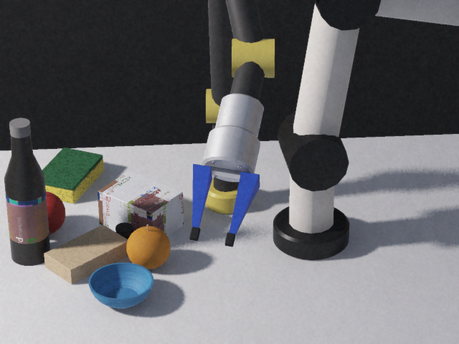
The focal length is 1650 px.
How far away from the viewer does the bottle at pixel (x=26, y=199) sit?
Answer:
The camera's distance to the bottle at pixel (x=26, y=199) comes out to 2.43 m.
Length of the straight line joining the box at pixel (x=86, y=254) and the bottle at pixel (x=26, y=199)?
Answer:
Taking depth into account, the box at pixel (x=86, y=254) and the bottle at pixel (x=26, y=199) are 0.12 m apart.
Estimate, in the real 3D scene, the distance from the spot at (x=401, y=15) to the bowl at pixel (x=121, y=284).
Answer:
The spot at (x=401, y=15) and the bowl at pixel (x=121, y=284) sit about 0.57 m from each other.
Which is nearest the camera out of the spot at (x=59, y=142) and the box at pixel (x=86, y=254)?
Answer:
In the comparison between the spot at (x=59, y=142) and the box at pixel (x=86, y=254), the closer to the camera is the box at pixel (x=86, y=254).
Quick one: depth of the spot at (x=62, y=98)?
Answer:
Looking through the camera, the spot at (x=62, y=98) is about 3.06 m away.
Would you say the bowl at pixel (x=121, y=284) lies more than 1 m from where the camera is? Reply YES or NO.
Answer:
YES
i need the depth for the spot at (x=22, y=294)
Answer:
Measured from the camera, the spot at (x=22, y=294) is 2.42 m away.
The spot at (x=401, y=15) is less than 5 m from camera, true? Reply YES or NO.
Answer:
YES
